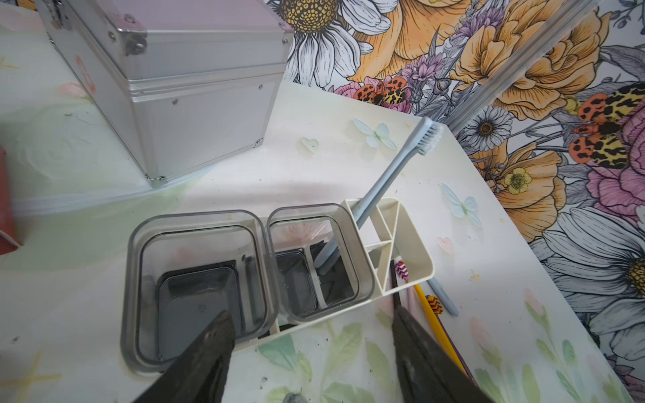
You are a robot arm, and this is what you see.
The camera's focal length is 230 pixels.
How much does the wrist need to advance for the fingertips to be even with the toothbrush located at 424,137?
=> Approximately 0.107 metres.
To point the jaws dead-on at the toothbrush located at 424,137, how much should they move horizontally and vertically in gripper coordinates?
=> 0.081 metres to the right and 0.048 metres up.
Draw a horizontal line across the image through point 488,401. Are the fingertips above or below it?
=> Above.
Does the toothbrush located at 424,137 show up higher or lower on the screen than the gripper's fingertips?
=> Higher.
